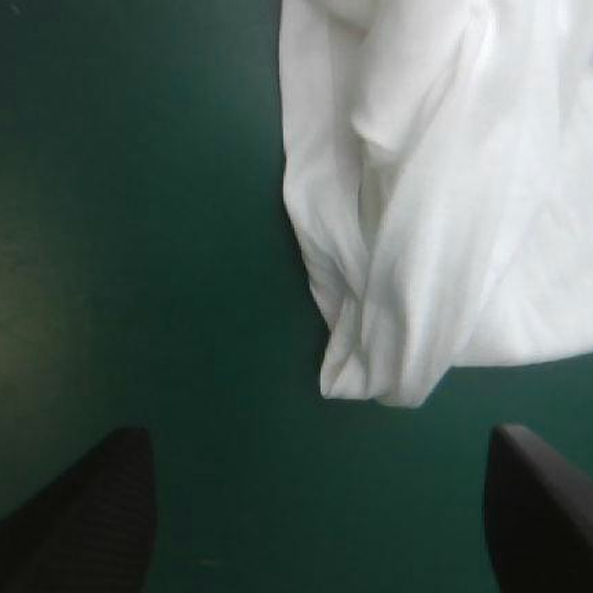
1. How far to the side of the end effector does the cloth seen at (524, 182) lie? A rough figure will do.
6 centimetres right.
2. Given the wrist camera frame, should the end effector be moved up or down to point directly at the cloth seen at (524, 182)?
Up.
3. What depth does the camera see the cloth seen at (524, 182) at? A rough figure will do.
20 centimetres.
